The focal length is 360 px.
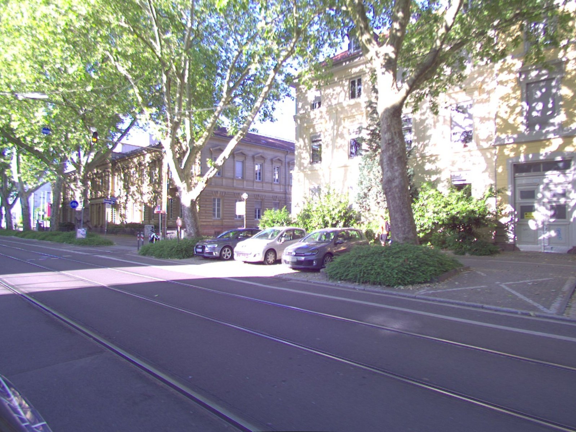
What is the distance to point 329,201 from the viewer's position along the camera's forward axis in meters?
22.2

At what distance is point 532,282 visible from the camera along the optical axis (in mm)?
9661

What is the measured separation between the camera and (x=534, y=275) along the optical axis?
34.8 ft

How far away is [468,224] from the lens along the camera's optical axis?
52.5 ft

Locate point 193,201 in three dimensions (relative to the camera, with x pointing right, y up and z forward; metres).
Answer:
(-4.83, 0.73, 18.54)

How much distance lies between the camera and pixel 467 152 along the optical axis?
19612 mm

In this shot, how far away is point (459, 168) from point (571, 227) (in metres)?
5.87

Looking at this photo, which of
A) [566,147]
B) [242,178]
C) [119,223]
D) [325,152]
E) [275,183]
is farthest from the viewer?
[119,223]

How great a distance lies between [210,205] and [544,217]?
28.3 metres

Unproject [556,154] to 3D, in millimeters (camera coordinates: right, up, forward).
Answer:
(12425, 2782, 16394)

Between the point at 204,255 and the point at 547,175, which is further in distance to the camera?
the point at 547,175

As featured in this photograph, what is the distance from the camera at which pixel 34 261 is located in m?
15.1

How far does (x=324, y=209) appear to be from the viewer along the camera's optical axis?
21.1 m

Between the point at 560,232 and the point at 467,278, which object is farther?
the point at 560,232

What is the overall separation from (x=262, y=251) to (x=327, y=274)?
381 cm

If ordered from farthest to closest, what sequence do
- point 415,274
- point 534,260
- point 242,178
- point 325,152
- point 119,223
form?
1. point 119,223
2. point 242,178
3. point 325,152
4. point 534,260
5. point 415,274

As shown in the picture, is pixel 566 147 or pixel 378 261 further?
pixel 566 147

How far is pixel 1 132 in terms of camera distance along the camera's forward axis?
1130 inches

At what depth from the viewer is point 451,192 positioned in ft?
66.9

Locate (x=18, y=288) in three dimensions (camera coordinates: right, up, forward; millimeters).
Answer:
(-6285, -1644, 8490)

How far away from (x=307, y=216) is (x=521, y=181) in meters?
11.5

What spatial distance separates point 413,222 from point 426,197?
8.15 m

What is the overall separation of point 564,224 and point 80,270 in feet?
66.2
